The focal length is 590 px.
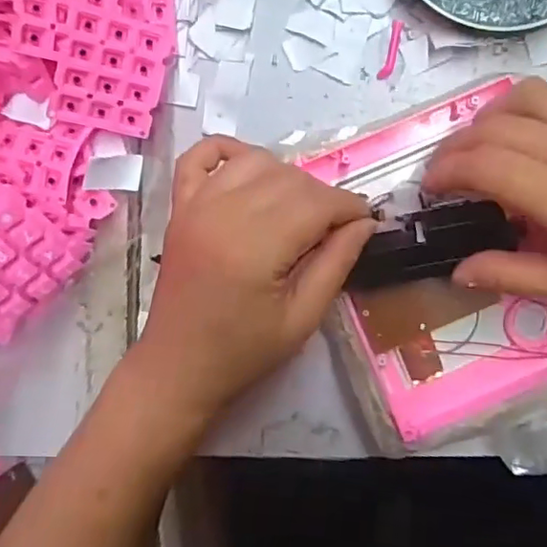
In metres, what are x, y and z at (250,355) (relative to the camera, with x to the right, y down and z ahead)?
(-0.009, 0.035, 0.265)

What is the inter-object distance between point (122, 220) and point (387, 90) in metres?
0.17

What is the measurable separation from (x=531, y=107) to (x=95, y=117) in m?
0.22

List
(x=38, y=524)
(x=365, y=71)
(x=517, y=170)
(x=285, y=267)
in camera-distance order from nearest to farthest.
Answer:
(x=517, y=170)
(x=285, y=267)
(x=38, y=524)
(x=365, y=71)

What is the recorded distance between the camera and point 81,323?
14.56 inches

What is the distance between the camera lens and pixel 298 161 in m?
0.32

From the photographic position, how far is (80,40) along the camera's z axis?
0.30m

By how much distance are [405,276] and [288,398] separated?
0.375ft

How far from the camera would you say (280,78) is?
0.35 m

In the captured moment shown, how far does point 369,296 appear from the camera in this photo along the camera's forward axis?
323mm

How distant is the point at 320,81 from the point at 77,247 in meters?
0.17

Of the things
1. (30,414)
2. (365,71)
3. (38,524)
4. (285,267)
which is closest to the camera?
(285,267)

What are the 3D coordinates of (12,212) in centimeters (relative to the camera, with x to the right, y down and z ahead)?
(-11.7, -2.9, 29.0)

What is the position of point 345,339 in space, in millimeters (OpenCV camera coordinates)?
(41, 36, 327)

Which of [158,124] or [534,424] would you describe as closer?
[534,424]

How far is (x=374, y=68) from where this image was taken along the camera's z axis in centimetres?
34.3

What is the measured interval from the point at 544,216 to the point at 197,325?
0.500 ft

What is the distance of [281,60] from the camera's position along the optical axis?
0.35 m

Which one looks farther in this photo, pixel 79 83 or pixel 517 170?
pixel 79 83

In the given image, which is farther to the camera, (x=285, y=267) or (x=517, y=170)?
(x=285, y=267)

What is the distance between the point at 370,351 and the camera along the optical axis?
324 millimetres

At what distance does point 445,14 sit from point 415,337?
18.9 cm

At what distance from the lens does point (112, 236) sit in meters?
0.36
